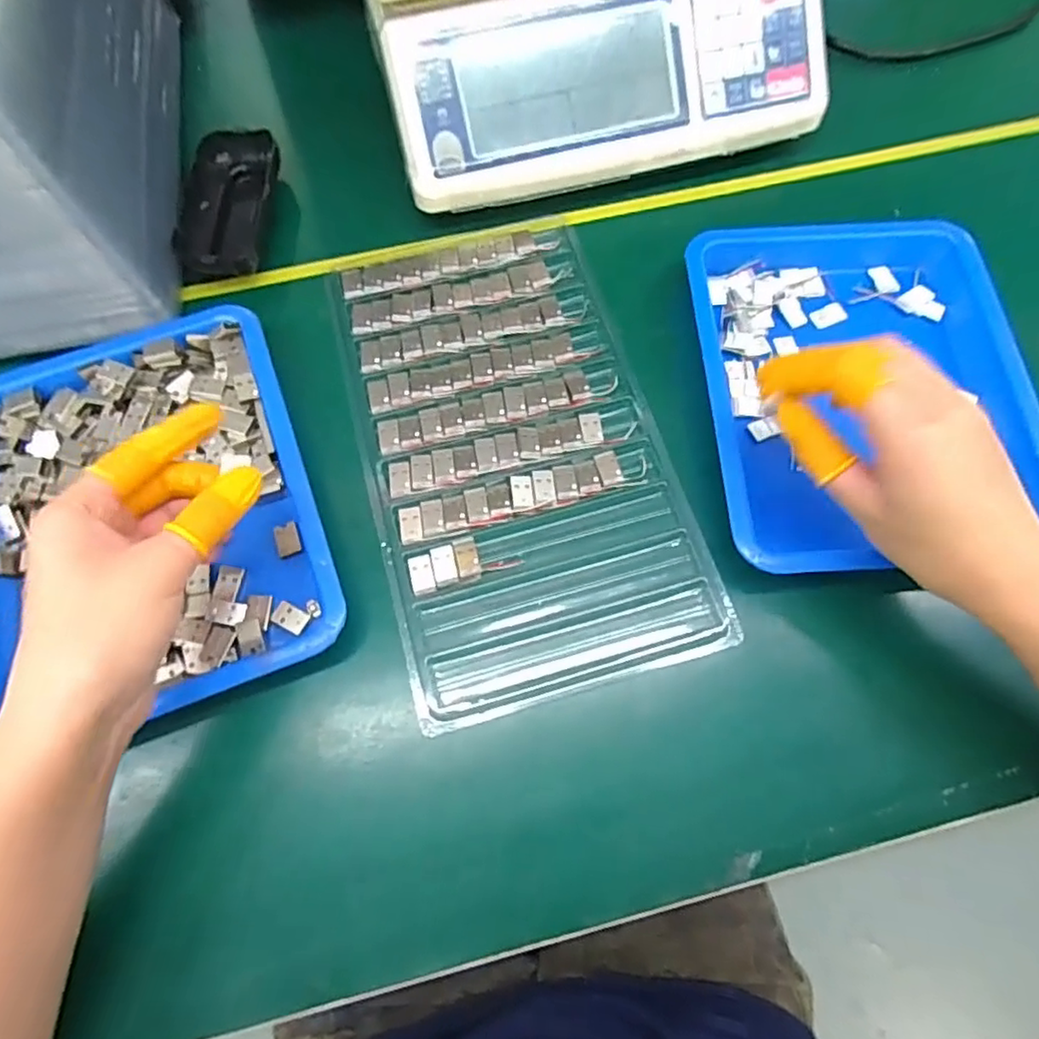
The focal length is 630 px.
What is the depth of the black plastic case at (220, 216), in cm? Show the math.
Edge pixels: (240, 131), (210, 282)
Physical size ≈ 10.2 cm
Size in the image = √((240 - 210)² + (282 - 131)²) = 154 px
Depth = focal length · physical size / size in the image = 630 · 10.2 / 154 = 41.7 cm
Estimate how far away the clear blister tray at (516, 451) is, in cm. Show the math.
Edge pixels: (461, 244), (584, 688)
Physical size ≈ 26.1 cm
Size in the image = √((584 - 461)² + (688 - 244)²) = 461 px
Depth = focal length · physical size / size in the image = 630 · 26.1 / 461 = 35.7 cm
